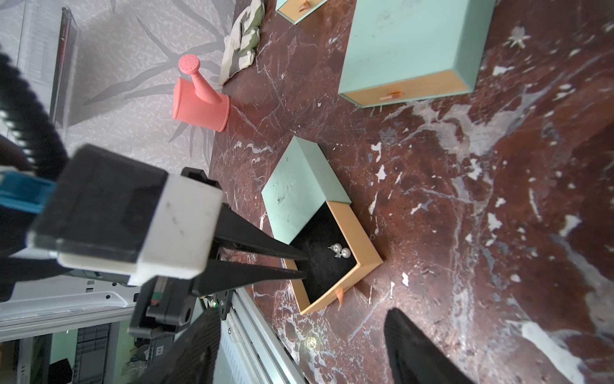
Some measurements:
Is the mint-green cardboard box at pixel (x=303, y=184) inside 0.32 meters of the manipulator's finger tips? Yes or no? yes
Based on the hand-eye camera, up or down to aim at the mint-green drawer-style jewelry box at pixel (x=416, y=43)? up
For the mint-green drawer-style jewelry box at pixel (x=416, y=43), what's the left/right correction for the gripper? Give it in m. right by 0.074 meters
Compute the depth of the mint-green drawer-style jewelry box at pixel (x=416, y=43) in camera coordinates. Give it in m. ~0.140 meters
